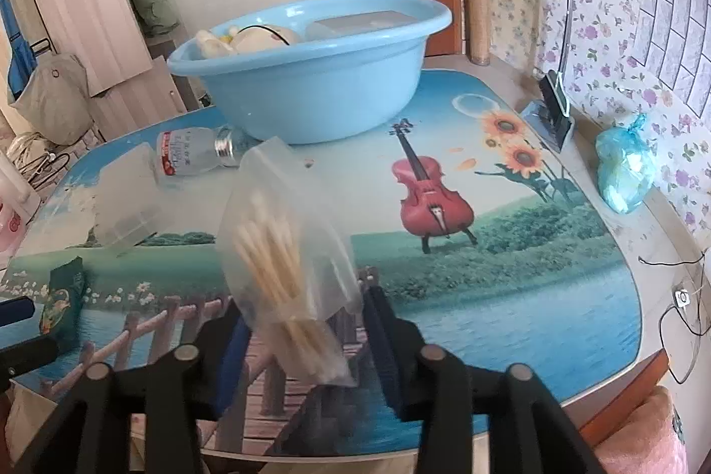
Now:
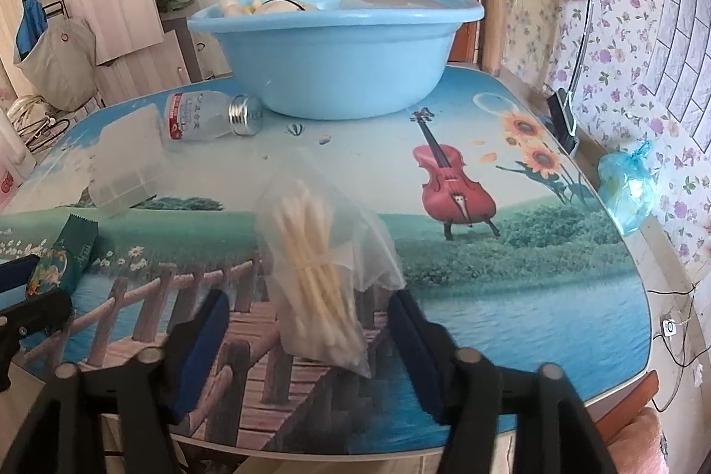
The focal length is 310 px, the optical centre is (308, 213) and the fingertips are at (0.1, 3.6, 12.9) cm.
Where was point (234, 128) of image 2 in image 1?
[221, 161]
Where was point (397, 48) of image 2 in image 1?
[368, 69]
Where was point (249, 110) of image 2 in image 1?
[234, 142]
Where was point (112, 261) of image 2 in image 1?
[123, 297]
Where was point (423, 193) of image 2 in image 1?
[402, 209]
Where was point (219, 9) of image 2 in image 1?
[197, 44]
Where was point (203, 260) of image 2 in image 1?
[203, 291]
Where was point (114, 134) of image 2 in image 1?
[112, 175]
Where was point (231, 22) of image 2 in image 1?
[204, 66]
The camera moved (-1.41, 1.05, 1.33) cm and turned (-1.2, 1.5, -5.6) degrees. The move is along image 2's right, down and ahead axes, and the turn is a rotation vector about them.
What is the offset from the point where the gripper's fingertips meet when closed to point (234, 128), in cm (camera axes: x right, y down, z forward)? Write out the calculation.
Match in image 1: (221, 161)
Lens distortion: too large to triangulate
Depth by eye ≈ 21.6 cm
Right of the camera ≈ -5.5 cm
Down from the camera ≈ -6.2 cm
Offset = (right, down, depth) - fingertips = (-5.5, -6.2, 21.6) - (0.1, 3.6, 12.9) = (-5.6, -9.8, 8.7) cm
Is that point where the fingertips would close? no
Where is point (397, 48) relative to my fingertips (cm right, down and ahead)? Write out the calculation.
Match in image 1: (368, 69)
Lens distortion: too large to triangulate
Depth by eye ≈ 16.4 cm
Right of the camera ≈ 5.4 cm
Down from the camera ≈ -10.1 cm
Offset = (right, down, depth) - fingertips = (5.4, -10.1, 16.4) - (0.1, 3.6, 12.9) = (5.3, -13.7, 3.5) cm
Is that point where the fingertips would close? no
